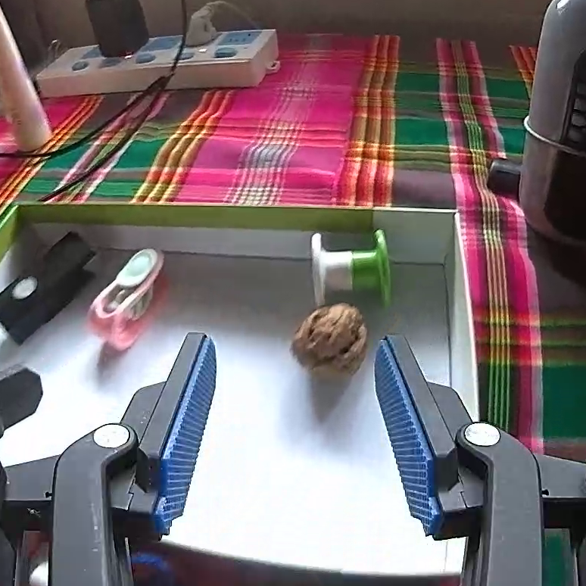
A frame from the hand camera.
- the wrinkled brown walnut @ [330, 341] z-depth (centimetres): 16.8
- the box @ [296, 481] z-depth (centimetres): 15.4
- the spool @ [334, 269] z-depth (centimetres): 19.1
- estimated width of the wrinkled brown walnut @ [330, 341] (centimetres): 2.7
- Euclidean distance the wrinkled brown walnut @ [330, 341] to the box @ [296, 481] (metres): 0.055
